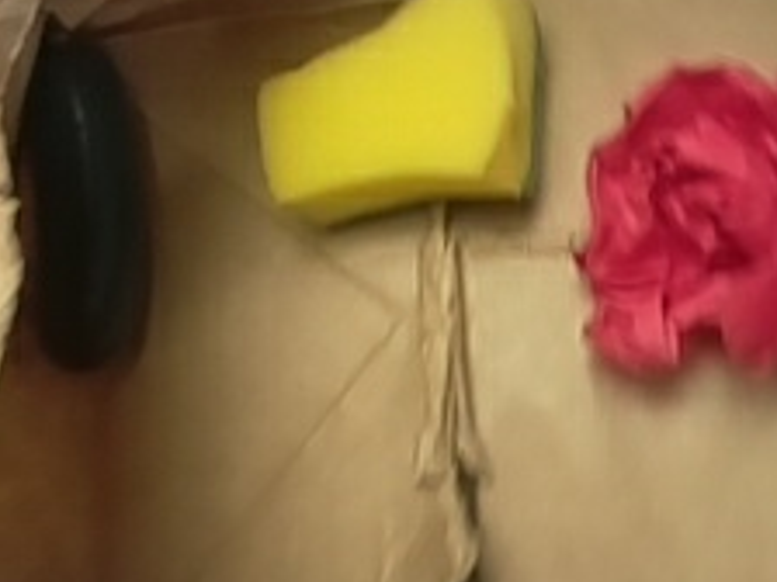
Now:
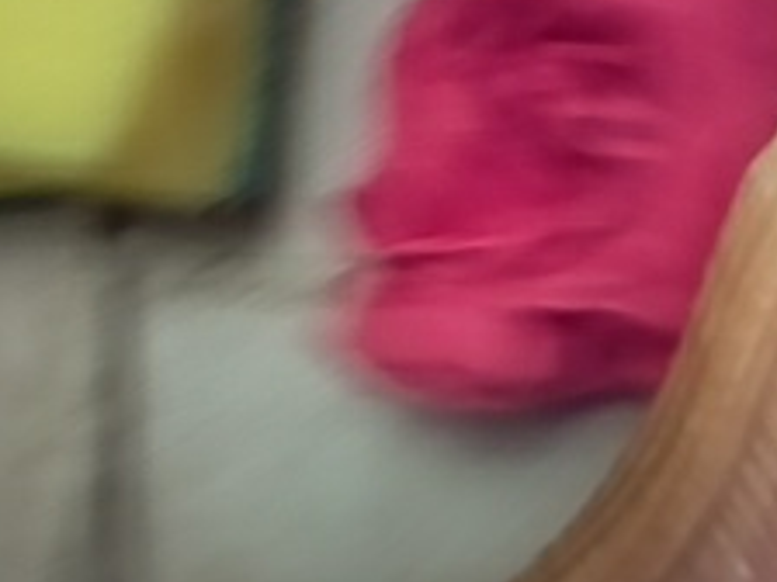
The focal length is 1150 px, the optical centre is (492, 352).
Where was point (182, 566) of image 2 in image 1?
[501, 394]
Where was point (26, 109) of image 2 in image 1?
[445, 152]
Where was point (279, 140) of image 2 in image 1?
[534, 167]
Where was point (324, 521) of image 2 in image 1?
[574, 364]
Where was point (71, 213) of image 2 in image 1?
[428, 213]
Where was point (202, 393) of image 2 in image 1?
[505, 302]
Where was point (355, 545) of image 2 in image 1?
[592, 376]
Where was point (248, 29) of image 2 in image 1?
[528, 109]
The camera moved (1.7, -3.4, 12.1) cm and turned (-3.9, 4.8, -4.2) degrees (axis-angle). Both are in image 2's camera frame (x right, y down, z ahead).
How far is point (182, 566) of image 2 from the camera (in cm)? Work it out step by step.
Same point in image 1: (501, 394)
Lens distortion: small
With the camera's turn undone = (501, 394) rotated by (3.9, -4.8, 4.2) degrees = (404, 313)
Disparity in y = 313 - 566 = -253 px
Pixels from centre = 313 - 352 = -39 px
Depth = (focal length · move down - pixels from centre · move ahead) / disparity = (1150 · (-3.4) - (-39) · 12.1) / (-253) = (-3910 - (-471.9)) / (-253) = -3438.1 / (-253) = 13.6 cm
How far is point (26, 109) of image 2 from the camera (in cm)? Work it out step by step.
Same point in image 1: (445, 152)
Lens distortion: too large to triangulate
Estimated depth ≈ 10.2 cm
